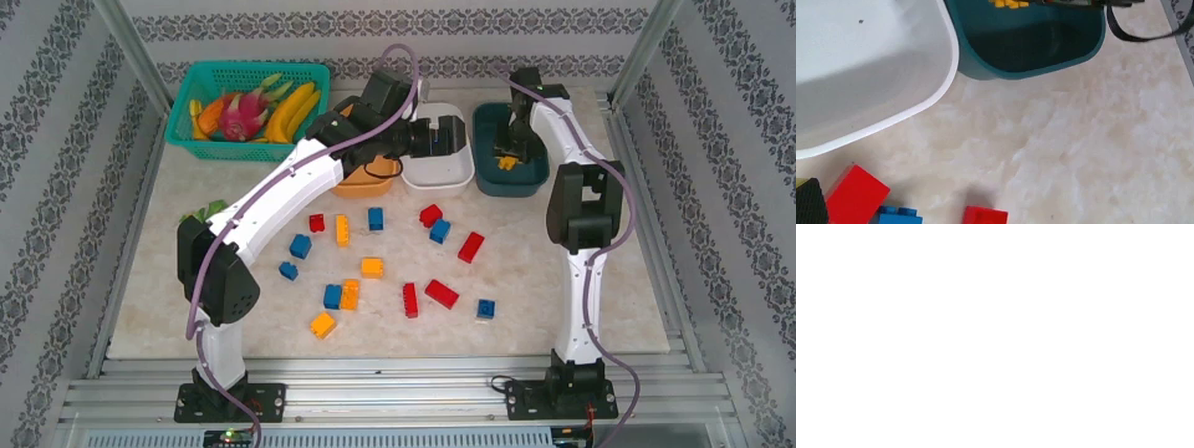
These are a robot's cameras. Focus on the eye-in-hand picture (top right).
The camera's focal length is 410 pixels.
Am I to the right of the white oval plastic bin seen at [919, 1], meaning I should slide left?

yes

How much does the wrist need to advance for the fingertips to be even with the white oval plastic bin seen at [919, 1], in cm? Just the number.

24.4

